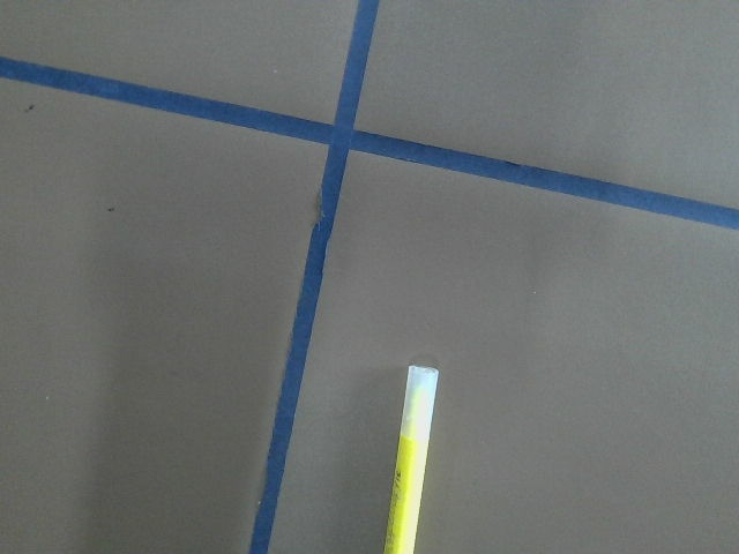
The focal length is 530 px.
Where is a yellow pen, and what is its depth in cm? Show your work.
Location: (422, 377)
Edge pixels: (397, 459), (426, 462)
Size in pixels = √((426 - 397)² + (462 - 459)²) = 29 px
Actual size ≈ 1.5 cm
Distance = focal length × actual size / size in pixels = 530 × 1.5 / 29 = 27.4 cm
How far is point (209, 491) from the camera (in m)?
0.289
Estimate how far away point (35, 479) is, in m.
0.288
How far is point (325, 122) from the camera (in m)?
0.273
